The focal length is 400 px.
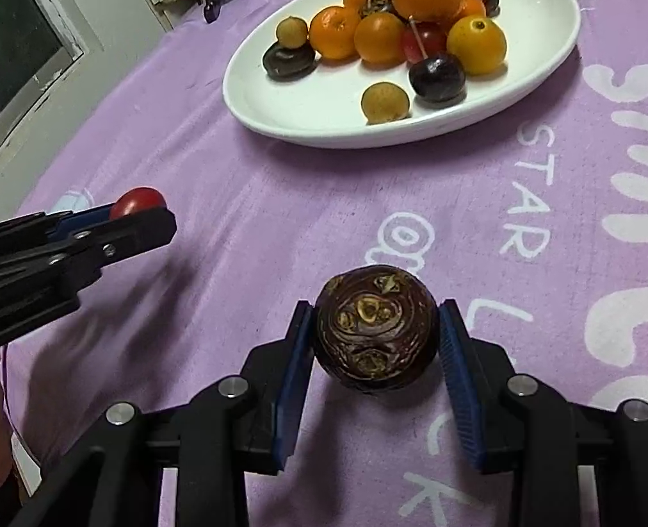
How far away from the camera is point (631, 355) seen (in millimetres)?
106

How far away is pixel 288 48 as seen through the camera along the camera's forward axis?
0.26 meters

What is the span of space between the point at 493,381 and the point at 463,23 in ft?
0.63

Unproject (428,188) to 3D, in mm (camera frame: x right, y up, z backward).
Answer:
(50, 36, -182)

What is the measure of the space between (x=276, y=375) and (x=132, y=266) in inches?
7.51

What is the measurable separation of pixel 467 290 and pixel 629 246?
0.07 metres

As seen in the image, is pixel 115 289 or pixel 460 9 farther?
pixel 115 289

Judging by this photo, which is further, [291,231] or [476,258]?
[291,231]

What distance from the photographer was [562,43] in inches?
6.23

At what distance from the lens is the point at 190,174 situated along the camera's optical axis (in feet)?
0.87

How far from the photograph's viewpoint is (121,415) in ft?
0.23

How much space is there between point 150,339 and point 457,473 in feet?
0.53

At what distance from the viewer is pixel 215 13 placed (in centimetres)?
50.9

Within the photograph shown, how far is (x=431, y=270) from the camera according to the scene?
160mm

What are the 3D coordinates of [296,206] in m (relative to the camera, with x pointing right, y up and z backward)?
(-0.015, 0.030, -0.210)

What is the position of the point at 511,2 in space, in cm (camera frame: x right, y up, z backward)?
(13.7, 19.5, -22.3)

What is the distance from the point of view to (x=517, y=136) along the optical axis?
0.579 ft

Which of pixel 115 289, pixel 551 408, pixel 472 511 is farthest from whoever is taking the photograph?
pixel 115 289

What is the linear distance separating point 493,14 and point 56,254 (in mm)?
308

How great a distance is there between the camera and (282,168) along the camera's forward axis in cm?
23.1

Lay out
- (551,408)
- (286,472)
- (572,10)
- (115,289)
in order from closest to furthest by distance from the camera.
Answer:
(551,408)
(286,472)
(572,10)
(115,289)

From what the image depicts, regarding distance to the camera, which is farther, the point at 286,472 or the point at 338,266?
the point at 338,266
